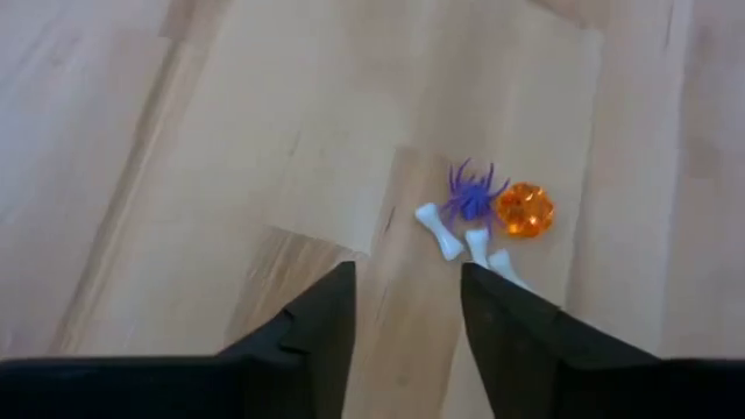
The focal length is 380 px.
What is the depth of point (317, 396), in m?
0.061
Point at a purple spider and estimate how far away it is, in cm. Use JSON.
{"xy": [469, 201], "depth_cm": 16.1}
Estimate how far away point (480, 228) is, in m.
0.160
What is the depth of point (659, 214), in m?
0.174
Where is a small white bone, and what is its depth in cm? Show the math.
Location: (451, 246)
Edge pixels: (422, 206), (457, 255)
Apparent size = √((457 - 422)² + (255 - 206)²) = 60 px
Actual size ≈ 2.4 cm
Distance = focal length · actual size / apparent size = 380 · 2.4 / 60 = 15.2 cm
